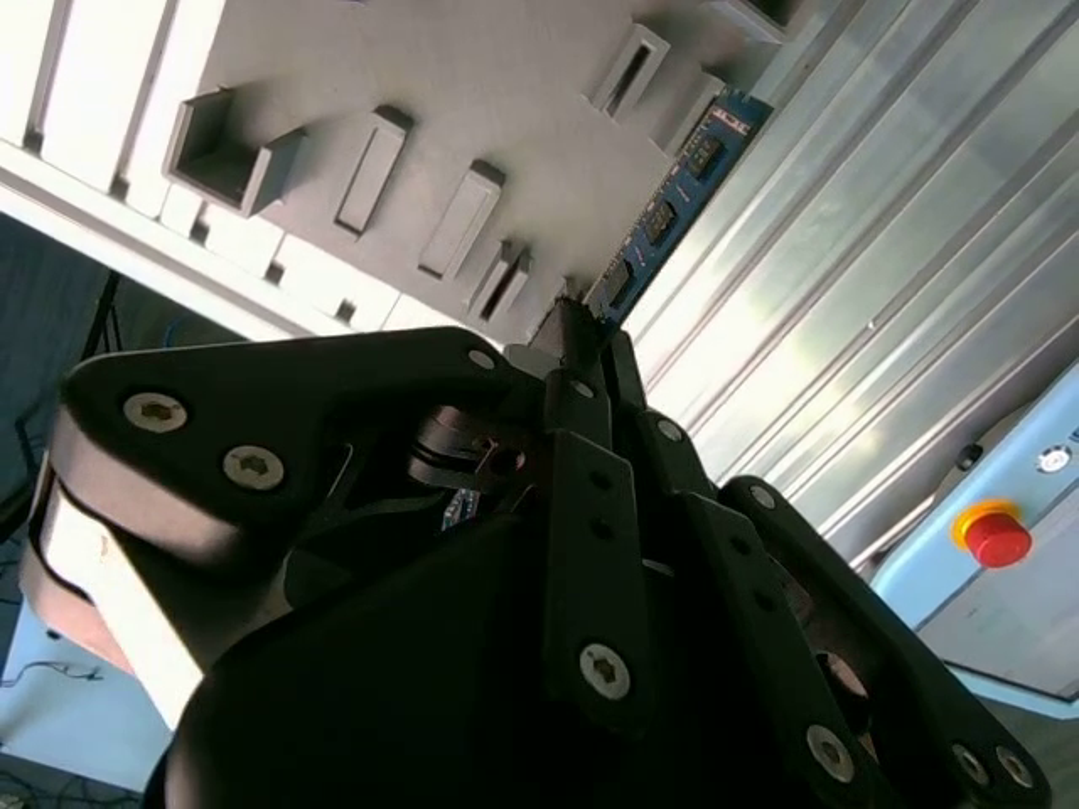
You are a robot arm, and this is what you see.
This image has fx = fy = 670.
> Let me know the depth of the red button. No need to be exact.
From where the picture was taken, the red button is about 345 millimetres away.
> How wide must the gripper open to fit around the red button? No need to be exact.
The red button measures 29 millimetres across.
